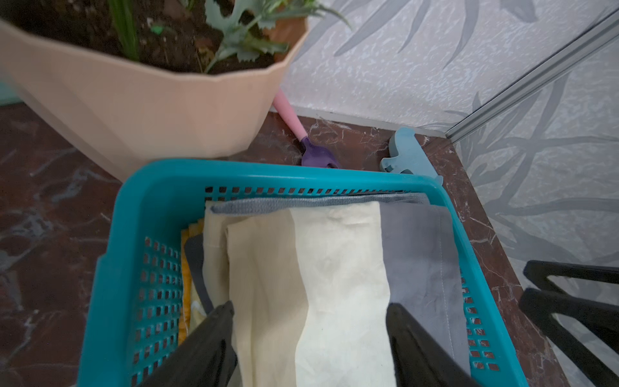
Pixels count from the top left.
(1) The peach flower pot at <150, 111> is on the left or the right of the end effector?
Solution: Left, no doubt.
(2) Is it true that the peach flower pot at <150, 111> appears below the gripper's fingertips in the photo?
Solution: No.
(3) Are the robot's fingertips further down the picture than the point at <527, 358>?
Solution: No.
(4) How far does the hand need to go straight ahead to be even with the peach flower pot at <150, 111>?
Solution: That'd be 6 cm.
